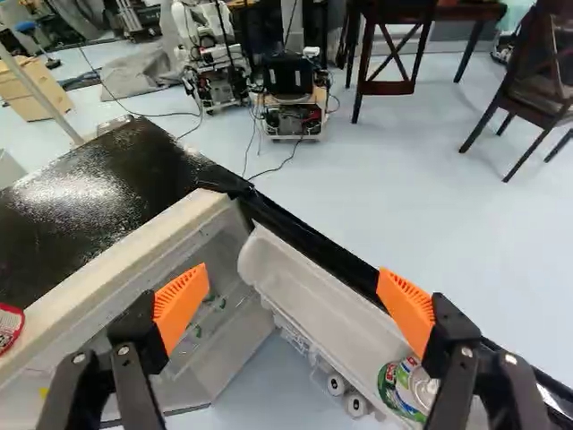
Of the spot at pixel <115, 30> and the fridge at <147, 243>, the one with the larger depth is the spot at pixel <115, 30>.
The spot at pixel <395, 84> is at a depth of 1.49 meters.
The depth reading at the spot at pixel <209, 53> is 1.82 meters.
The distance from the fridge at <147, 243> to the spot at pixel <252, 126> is 1.92 meters.
